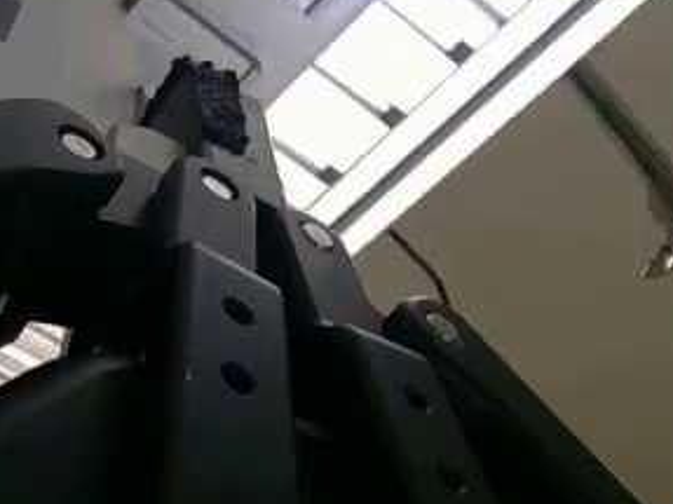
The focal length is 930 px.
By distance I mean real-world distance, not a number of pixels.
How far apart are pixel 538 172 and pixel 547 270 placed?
0.201 metres

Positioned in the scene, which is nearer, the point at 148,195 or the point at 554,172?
the point at 148,195

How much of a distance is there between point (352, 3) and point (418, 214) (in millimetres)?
1089

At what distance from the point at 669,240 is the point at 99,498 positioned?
548mm

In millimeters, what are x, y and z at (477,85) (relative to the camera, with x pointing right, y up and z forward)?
(59, 71, 405)

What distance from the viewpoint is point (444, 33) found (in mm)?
388

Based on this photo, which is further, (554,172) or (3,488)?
(554,172)

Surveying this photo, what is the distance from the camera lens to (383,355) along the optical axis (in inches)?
3.91

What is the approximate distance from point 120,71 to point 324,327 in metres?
0.288

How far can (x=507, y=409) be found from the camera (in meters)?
0.109

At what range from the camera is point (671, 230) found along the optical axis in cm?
57.9

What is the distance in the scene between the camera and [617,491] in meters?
0.105

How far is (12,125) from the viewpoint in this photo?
10.0 cm

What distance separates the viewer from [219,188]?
4.67 inches

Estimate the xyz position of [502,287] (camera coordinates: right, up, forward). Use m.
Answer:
(0.261, -0.053, 1.572)

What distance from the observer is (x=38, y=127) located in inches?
4.05

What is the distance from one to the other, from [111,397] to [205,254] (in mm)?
20

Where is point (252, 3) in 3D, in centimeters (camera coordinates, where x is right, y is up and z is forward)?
(-3.3, 9.7, 35.5)

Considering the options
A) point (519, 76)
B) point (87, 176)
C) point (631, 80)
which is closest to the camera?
point (87, 176)

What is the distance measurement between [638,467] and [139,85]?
174.6cm

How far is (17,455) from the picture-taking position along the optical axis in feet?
0.234

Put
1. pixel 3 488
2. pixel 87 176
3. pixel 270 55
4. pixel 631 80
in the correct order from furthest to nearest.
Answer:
pixel 631 80 > pixel 270 55 > pixel 87 176 > pixel 3 488

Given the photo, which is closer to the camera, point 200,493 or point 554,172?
point 200,493
